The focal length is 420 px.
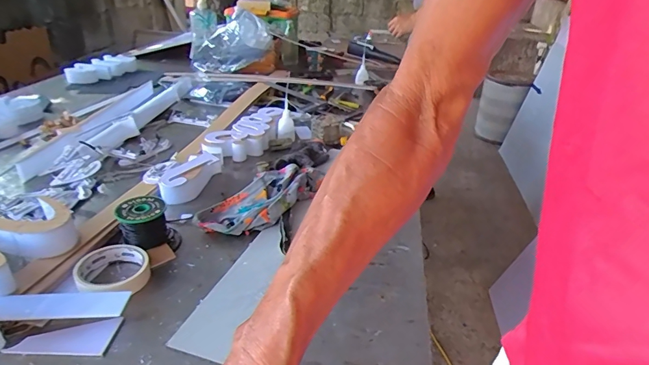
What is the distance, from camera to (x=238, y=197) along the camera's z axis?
71.1cm

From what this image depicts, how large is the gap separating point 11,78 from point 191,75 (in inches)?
49.35

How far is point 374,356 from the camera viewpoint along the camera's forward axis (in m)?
0.474

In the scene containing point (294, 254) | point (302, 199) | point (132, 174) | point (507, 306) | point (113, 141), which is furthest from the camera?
point (507, 306)

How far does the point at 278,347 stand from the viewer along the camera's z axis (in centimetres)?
26.7

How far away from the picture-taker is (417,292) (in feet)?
1.862

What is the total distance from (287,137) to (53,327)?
646 millimetres

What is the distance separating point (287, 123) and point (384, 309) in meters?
0.587

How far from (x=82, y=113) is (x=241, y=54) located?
58.5cm

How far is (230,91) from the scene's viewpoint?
4.235ft

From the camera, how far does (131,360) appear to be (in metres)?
0.456

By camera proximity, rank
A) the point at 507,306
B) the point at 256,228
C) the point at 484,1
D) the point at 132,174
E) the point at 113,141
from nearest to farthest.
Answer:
the point at 484,1 → the point at 256,228 → the point at 132,174 → the point at 113,141 → the point at 507,306

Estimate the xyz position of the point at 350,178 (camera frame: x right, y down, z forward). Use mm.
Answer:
(20, -3, 315)

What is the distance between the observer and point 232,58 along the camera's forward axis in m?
1.513

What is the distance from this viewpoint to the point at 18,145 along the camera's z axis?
938mm

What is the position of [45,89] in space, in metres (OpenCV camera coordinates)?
(-0.871, -0.288, 1.307)

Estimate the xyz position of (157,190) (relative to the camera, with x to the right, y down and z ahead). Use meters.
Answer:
(-0.297, 0.014, 0.745)

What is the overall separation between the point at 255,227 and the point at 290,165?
192mm

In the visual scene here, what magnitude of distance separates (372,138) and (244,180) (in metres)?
0.593

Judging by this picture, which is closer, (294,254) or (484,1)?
(484,1)

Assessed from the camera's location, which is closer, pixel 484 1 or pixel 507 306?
pixel 484 1

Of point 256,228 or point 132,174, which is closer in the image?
point 256,228

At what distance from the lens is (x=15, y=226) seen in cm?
56.3
